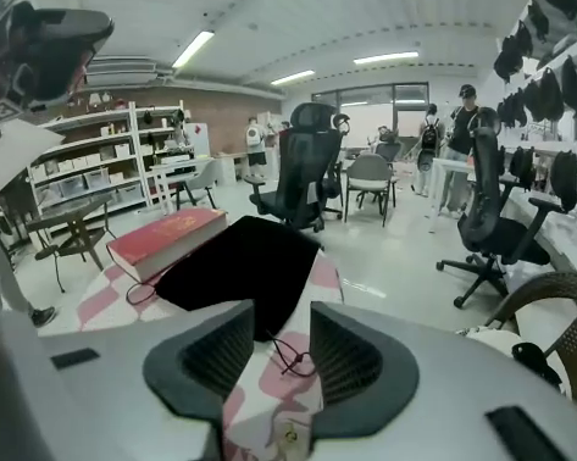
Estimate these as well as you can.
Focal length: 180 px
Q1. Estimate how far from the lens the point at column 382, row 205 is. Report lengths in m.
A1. Approximately 2.42 m.

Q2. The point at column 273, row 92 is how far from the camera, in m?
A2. It's roughly 4.70 m from the lens.

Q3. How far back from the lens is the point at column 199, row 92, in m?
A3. Around 3.47 m.

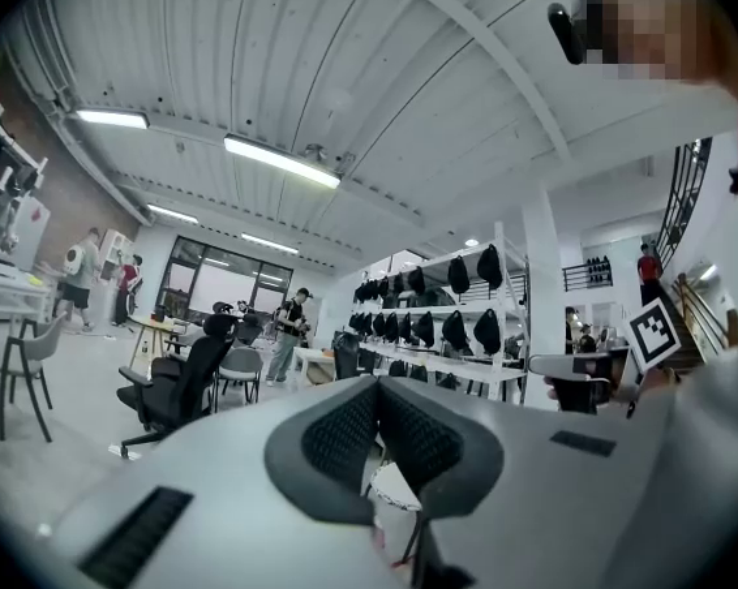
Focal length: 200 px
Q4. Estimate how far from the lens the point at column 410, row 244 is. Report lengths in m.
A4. Approximately 3.18 m.

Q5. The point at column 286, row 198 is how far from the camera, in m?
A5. It's roughly 2.74 m from the lens.

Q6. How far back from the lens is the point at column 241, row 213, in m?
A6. Around 3.23 m.

